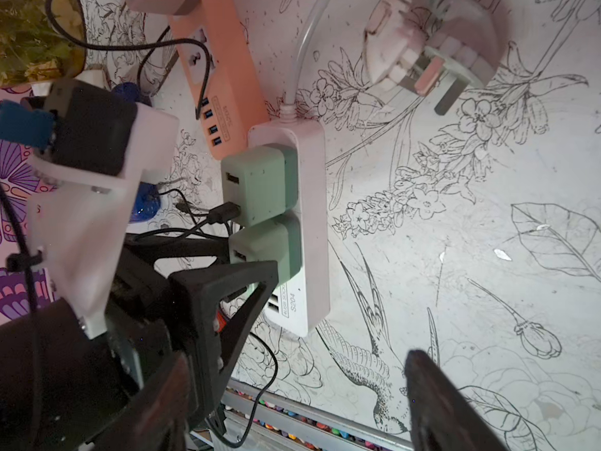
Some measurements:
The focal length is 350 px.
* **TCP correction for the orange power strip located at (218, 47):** left by 2.4 inches and up by 2.0 inches
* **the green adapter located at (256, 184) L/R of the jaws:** left
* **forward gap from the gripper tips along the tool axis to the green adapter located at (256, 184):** 4.8 inches
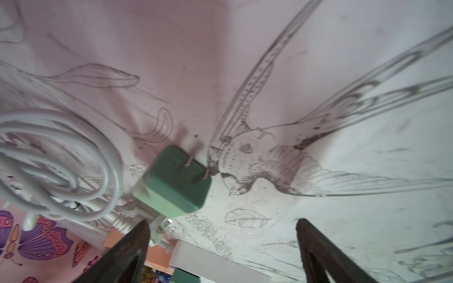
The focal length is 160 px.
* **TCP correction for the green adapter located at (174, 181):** left by 1.2 inches and up by 0.8 inches
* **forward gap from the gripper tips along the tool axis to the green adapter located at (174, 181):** 0.6 inches
